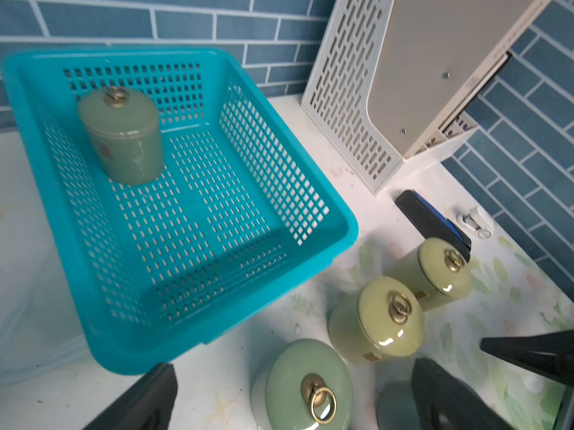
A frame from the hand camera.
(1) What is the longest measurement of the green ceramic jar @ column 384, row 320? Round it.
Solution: 11 cm
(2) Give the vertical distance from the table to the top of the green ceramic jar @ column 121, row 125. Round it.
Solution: 10 cm
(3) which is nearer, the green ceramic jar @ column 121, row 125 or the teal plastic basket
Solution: the green ceramic jar
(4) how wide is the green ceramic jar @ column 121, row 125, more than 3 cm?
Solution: yes
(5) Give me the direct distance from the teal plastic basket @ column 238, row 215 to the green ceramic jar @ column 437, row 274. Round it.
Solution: 28 cm
